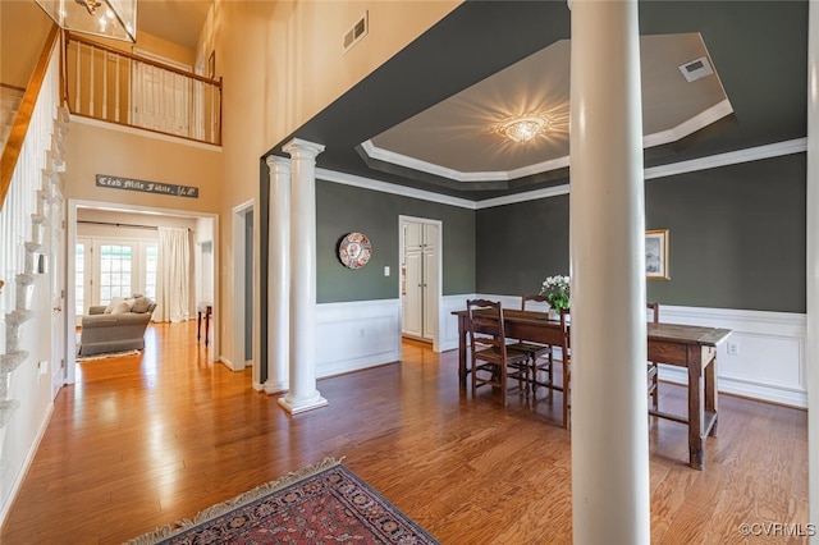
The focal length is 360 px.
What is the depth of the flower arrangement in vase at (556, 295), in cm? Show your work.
Endpoints: (558, 274), (558, 311)
Real size ≈ 33.5 cm
Apparent size = 311 - 274 = 37 px
Depth = focal length × real size / apparent size = 360 × 33.5 / 37 = 325.9 cm
